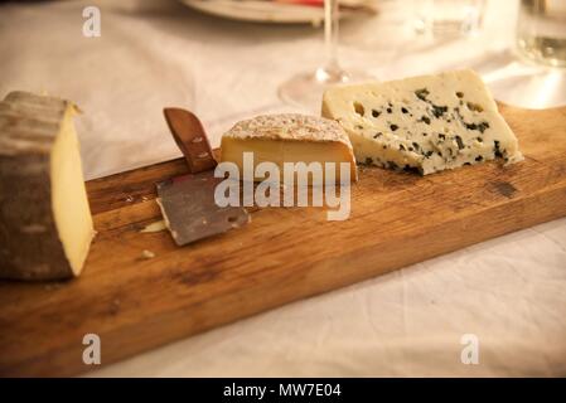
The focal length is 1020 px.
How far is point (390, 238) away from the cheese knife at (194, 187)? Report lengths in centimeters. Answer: roughly 14cm
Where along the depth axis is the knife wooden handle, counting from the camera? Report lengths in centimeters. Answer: roughly 73cm
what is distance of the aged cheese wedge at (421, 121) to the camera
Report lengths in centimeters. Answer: roughly 73cm
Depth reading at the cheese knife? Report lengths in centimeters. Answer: roughly 69cm
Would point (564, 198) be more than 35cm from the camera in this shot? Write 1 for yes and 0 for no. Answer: 1
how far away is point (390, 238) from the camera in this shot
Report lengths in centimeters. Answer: roughly 65cm
